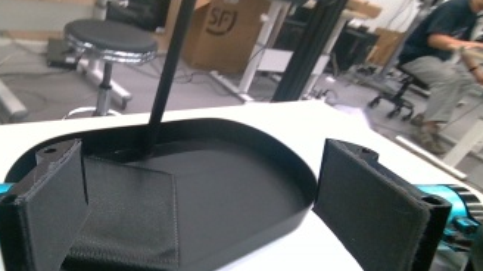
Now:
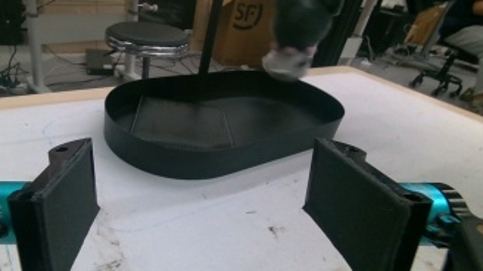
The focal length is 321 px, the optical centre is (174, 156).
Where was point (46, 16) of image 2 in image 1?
[1, 0]
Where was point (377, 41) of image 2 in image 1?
[342, 59]
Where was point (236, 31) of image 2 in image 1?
[208, 36]
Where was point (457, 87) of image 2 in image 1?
[409, 112]
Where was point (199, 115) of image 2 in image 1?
[144, 186]
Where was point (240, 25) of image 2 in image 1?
[213, 30]
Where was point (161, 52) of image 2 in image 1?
[124, 58]
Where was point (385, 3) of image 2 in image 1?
[351, 23]
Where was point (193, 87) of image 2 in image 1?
[142, 141]
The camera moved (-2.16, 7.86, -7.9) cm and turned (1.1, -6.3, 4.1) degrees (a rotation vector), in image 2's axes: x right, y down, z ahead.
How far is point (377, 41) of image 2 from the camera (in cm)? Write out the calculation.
Same point in image 1: (342, 59)
Lens distortion: small
Without the rotation = (342, 59) rotated by (-1.1, 6.3, -4.1) degrees = (381, 46)
Shift in y = 46 - 41 = 5 px, too small to triangulate
Depth ~ 356.1 cm
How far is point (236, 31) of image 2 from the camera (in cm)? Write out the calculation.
Same point in image 1: (208, 36)
Lens distortion: small
Without the rotation = (208, 36) rotated by (-1.1, 6.3, -4.1) degrees = (235, 38)
Shift in y = 38 - 31 = 7 px, too small to triangulate
Depth ~ 249.3 cm
